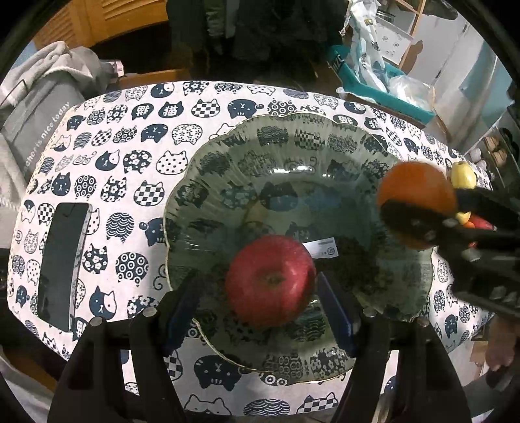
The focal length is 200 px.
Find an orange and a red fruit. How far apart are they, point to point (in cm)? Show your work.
Orange: at (410, 182), depth ~ 9.0 cm
Red fruit: at (271, 275), depth ~ 12.5 cm
Gap in the image plane ~ 9.8 cm
Depth gap = 12.5 - 9.0 = 3.5 cm
Straight-line distance = sqrt(gap in the image plane**2 + depth gap**2) = sqrt(9.8**2 + 3.5**2) = 10.4 cm
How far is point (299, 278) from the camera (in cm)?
12.3
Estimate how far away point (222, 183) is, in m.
0.196
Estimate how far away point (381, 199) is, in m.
0.107
